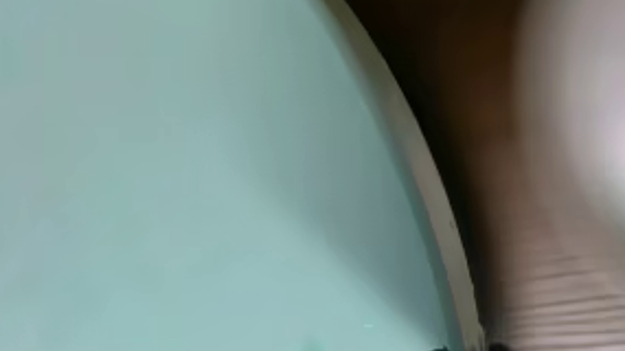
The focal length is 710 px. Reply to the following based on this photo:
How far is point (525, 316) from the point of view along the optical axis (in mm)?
266

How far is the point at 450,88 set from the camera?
0.264 meters

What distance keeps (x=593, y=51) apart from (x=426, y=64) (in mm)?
64

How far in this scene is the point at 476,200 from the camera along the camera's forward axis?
0.267 metres

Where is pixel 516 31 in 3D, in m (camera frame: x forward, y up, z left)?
(0.247, 0.052, -0.073)

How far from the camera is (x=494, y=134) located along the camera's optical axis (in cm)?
25.9

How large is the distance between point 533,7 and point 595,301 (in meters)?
0.110

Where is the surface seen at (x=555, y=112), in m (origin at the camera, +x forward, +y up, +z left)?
(0.242, 0.022, -0.086)

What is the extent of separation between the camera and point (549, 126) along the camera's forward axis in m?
0.245

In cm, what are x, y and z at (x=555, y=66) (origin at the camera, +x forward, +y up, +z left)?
(24.0, 3.8, -8.6)

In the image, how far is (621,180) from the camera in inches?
9.19

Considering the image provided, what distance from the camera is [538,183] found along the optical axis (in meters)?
0.253

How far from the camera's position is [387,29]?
0.896 feet

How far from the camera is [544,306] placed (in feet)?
0.856
